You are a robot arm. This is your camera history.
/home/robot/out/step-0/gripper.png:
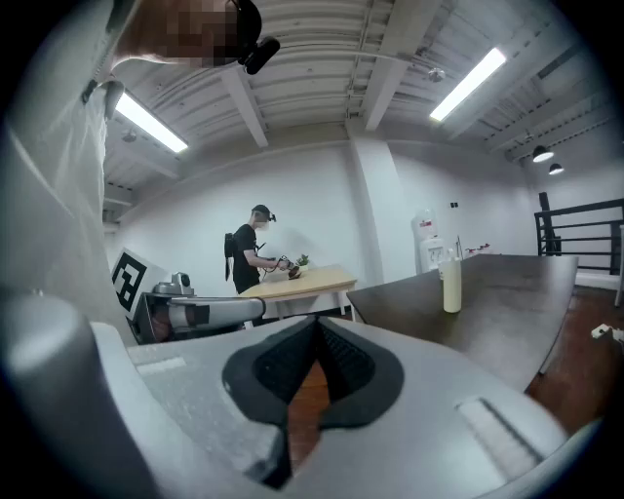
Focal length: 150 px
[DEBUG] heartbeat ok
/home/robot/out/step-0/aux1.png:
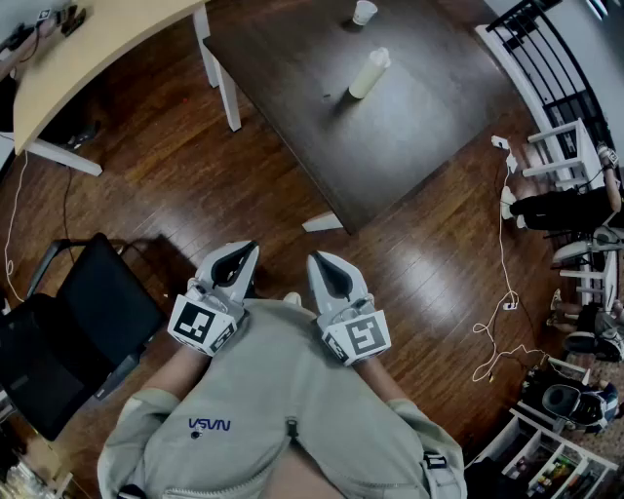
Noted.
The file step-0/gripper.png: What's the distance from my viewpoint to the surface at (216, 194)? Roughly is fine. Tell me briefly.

6ft.

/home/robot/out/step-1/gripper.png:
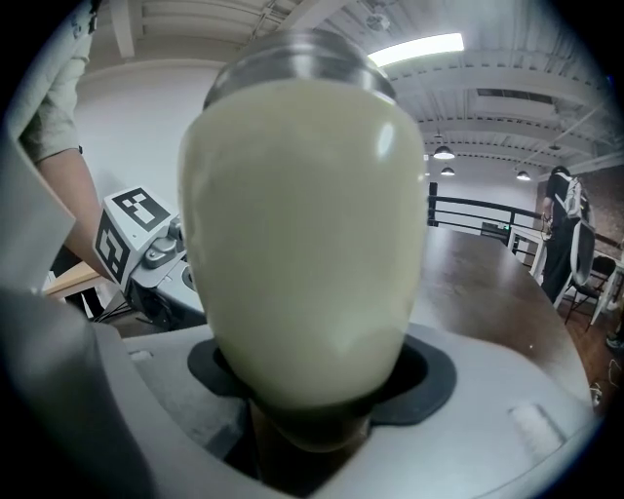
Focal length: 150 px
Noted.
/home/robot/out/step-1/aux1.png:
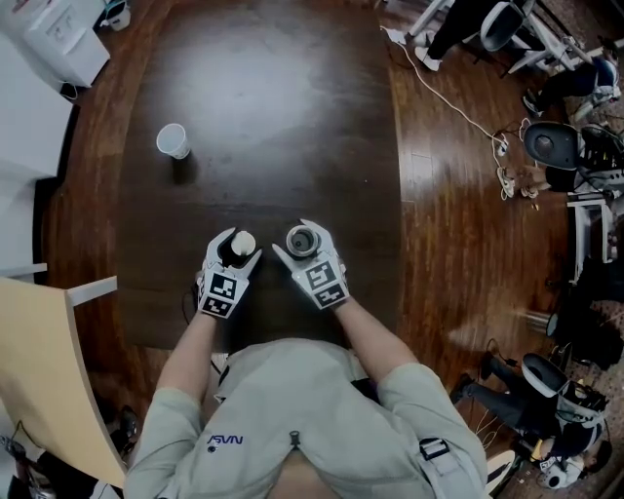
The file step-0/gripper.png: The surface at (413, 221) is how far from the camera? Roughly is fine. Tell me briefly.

Around 7ft.

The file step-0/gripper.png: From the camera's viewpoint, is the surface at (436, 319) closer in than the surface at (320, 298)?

Yes.

